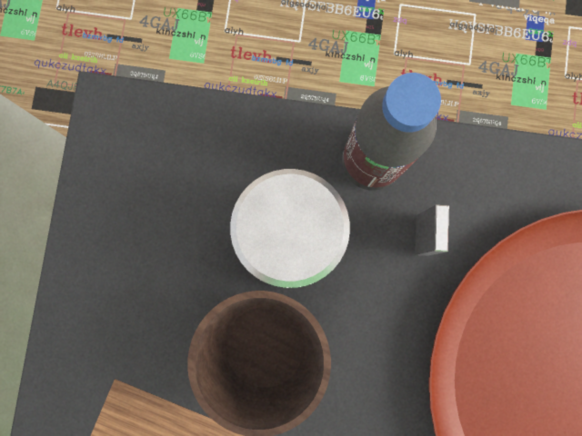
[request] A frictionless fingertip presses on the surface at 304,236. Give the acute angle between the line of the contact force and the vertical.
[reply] 0 degrees.
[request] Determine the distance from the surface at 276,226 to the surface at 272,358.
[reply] 14 centimeters.
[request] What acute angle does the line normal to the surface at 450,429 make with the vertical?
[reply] 26 degrees.
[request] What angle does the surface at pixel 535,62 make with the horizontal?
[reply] 0 degrees.
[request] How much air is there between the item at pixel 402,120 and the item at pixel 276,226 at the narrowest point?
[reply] 3 centimeters.
